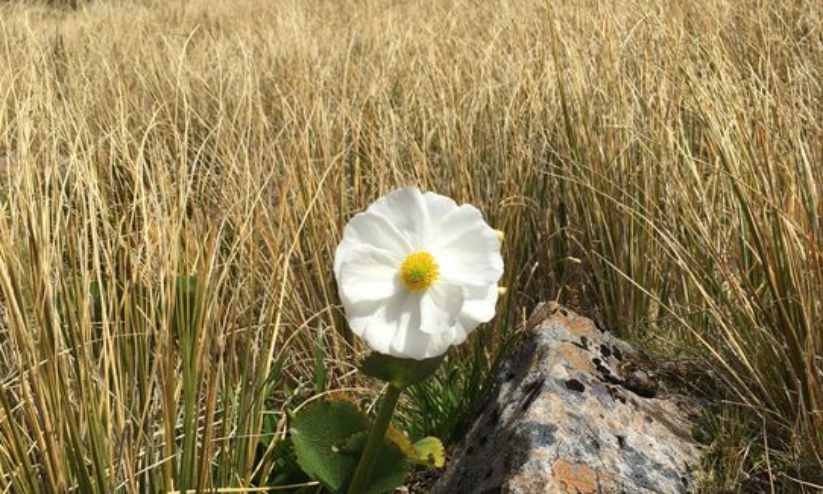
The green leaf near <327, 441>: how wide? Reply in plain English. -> The width of the green leaf near <327, 441> is 3.3 centimetres.
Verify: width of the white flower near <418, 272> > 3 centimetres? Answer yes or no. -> Yes
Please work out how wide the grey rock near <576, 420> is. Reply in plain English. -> For the grey rock near <576, 420>, the width is 9.3 centimetres.
